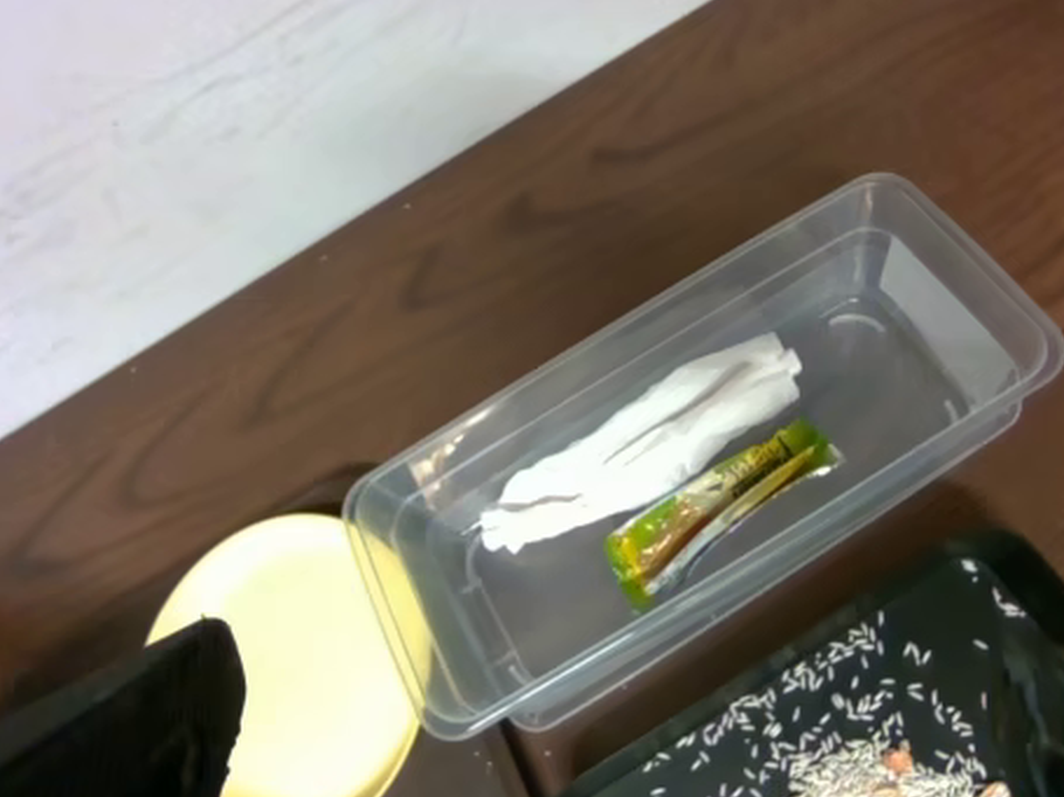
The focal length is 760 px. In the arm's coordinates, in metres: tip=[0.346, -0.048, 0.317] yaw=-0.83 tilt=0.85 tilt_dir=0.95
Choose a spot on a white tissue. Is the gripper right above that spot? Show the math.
White tissue: pixel (730, 391)
Going straight down, the gripper lands at: (757, 724)
Error right in the picture ≈ -0.001 m
Error up in the picture ≈ 0.172 m
Picture right, in the arm's axes = (cos(yaw), sin(yaw)) = (cos(-0.83), sin(-0.83)) = (0.675, -0.738)
Picture up, in the arm's axes = (-sin(yaw), cos(yaw)) = (0.738, 0.675)
Move = error right * picture right + error up * picture up = -0.001 * (0.675, -0.738) + 0.172 * (0.738, 0.675) = (0.126, 0.117) m
New position = tip + move = (0.346, -0.048) + (0.126, 0.117) = (0.472, 0.069) m
Length of the move = sqrt(0.126^2 + 0.117^2) = 0.172 m
Lined up (within 0.02 m)? 0.172 >= 0.02, so no
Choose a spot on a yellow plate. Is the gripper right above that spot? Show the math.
Yellow plate: pixel (328, 711)
Going straight down, the gripper lands at: (757, 724)
Error right in the picture ≈ -0.242 m
Error up in the picture ≈ 0.006 m
Picture right, in the arm's axes = (cos(yaw), sin(yaw)) = (cos(-0.83), sin(-0.83)) = (0.675, -0.738)
Picture up, in the arm's axes = (-sin(yaw), cos(yaw)) = (0.738, 0.675)
Move = error right * picture right + error up * picture up = -0.242 * (0.675, -0.738) + 0.006 * (0.738, 0.675) = (-0.159, 0.183) m
New position = tip + move = (0.346, -0.048) + (-0.159, 0.183) = (0.187, 0.135) m
Length of the move = sqrt((-0.159)^2 + 0.183^2) = 0.242 m
Lined up (within 0.02 m)? 0.242 >= 0.02, so no
